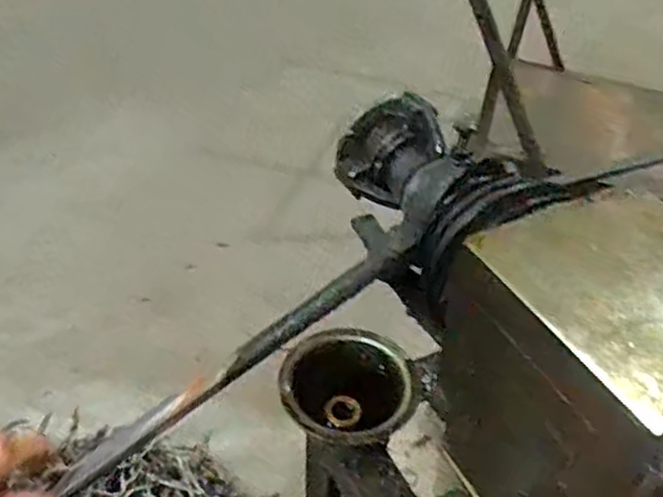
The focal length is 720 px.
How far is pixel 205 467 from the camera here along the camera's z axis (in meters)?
1.37

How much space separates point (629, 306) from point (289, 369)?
357 millimetres

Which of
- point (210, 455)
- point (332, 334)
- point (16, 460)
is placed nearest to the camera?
point (16, 460)

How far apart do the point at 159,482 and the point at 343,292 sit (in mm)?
907

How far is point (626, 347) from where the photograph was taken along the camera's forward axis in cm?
42.4

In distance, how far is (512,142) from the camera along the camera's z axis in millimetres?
1935

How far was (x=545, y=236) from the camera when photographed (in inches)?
19.71

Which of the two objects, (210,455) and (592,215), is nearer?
(592,215)

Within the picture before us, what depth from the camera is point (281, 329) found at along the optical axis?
0.54m

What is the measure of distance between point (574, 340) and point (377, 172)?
28.7 centimetres

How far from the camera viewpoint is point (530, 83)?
8.464ft

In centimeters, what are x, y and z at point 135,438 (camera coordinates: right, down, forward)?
(-12.9, 12.5, 47.1)

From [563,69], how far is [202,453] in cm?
187.8

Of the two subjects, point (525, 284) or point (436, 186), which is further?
point (436, 186)

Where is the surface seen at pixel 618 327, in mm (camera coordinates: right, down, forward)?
(171, 47, 436)

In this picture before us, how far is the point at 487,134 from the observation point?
6.381ft

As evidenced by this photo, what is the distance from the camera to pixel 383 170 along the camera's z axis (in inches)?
26.23

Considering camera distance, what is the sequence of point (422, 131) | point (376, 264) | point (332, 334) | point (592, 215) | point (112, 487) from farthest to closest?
point (112, 487) > point (332, 334) > point (422, 131) > point (376, 264) > point (592, 215)

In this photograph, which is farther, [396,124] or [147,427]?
[396,124]

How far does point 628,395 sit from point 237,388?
121.1cm

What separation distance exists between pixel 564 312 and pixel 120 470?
1.05 m

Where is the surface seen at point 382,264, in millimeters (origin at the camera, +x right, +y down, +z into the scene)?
(40, 12, 574)

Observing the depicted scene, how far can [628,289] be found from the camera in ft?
1.52
